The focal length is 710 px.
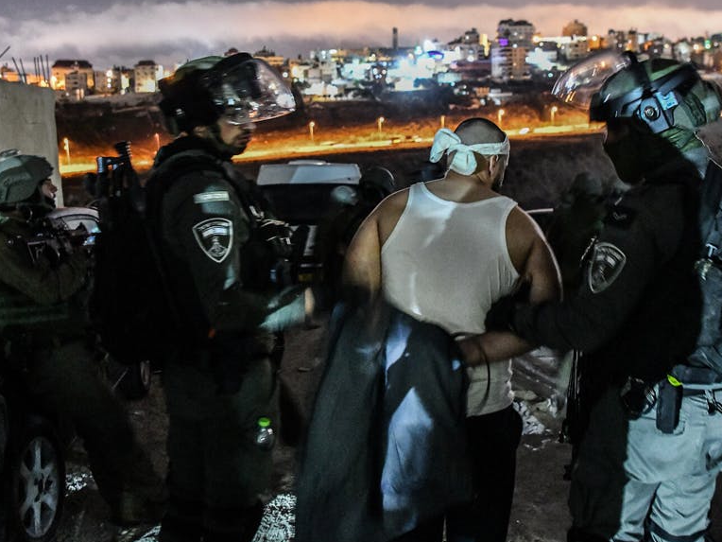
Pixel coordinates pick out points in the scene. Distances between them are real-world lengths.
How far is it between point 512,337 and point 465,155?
2.07 ft

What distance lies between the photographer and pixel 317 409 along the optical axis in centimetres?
218

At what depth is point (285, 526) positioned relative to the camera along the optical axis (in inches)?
153

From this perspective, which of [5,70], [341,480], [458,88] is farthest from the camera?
[458,88]

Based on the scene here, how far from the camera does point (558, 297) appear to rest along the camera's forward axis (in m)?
2.38

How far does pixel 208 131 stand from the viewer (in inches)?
114

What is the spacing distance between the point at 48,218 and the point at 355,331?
267cm

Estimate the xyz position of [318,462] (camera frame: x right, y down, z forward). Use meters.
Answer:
(-0.12, 0.57, 2.16)

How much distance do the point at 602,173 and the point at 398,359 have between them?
3200 cm

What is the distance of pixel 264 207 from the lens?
3029 mm

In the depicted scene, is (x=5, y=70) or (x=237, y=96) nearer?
(x=237, y=96)

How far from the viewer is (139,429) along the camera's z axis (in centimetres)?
557

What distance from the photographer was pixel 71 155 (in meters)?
48.2

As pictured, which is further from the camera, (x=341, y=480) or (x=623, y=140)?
(x=623, y=140)

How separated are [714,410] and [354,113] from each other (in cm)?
5614

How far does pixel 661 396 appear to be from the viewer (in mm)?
2519

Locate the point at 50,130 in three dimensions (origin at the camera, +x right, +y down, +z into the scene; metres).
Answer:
(-6.48, -2.96, 15.39)

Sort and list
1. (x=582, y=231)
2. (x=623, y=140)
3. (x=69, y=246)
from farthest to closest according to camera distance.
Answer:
(x=582, y=231), (x=69, y=246), (x=623, y=140)

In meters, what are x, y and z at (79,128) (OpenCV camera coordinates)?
(-20.22, -10.33, 52.92)

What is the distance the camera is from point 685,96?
2529mm

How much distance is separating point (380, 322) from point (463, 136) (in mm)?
716

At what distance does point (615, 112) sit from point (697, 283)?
709 millimetres

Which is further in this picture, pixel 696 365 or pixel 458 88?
pixel 458 88
